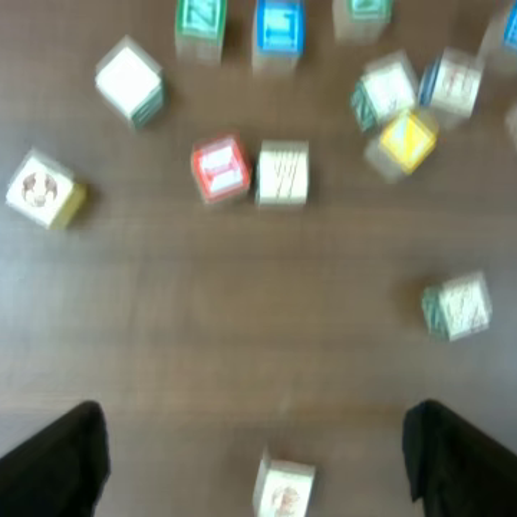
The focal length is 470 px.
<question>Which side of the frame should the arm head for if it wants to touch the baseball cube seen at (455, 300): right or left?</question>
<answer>right</answer>
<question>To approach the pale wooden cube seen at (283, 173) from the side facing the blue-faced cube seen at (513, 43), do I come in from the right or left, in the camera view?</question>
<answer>right</answer>
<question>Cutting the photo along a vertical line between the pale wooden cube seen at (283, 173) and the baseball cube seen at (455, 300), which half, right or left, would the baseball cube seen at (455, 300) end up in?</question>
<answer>right</answer>
